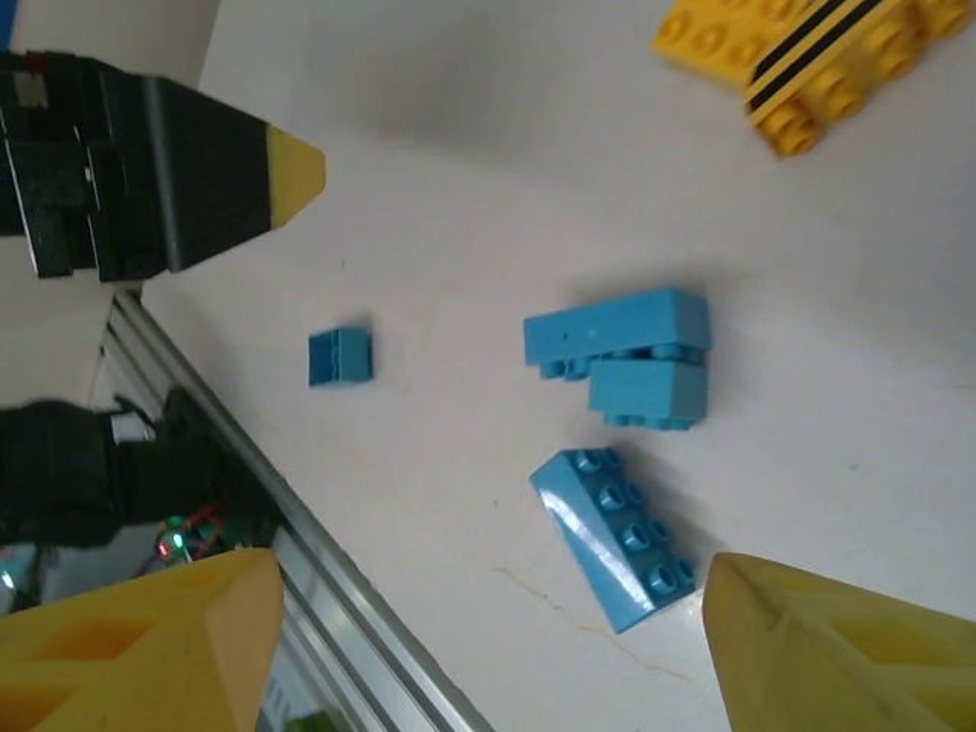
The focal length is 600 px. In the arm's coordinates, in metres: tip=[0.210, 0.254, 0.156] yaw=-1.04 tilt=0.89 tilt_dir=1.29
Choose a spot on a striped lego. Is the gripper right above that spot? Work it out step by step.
Striped lego: at (816, 64)
Where the gripper would land: (764, 510)
Offset right in the image ≈ 0.031 m
Offset up in the image ≈ 0.134 m
Image right, in the arm's axes = (cos(yaw), sin(yaw)) = (cos(-1.04), sin(-1.04)) = (0.506, -0.862)
Image up, in the arm's axes = (-sin(yaw), cos(yaw)) = (0.862, 0.506)
Move = offset right * image right + offset up * image up = 0.031 * (0.506, -0.862) + 0.134 * (0.862, 0.506) = (0.131, 0.041) m
Goal = tip + move = (0.210, 0.254) + (0.131, 0.041) = (0.341, 0.295) m
Distance to move = sqrt(0.131^2 + 0.041^2) = 0.137 m
Lined up (within 0.02 m)? 0.137 >= 0.02, so no
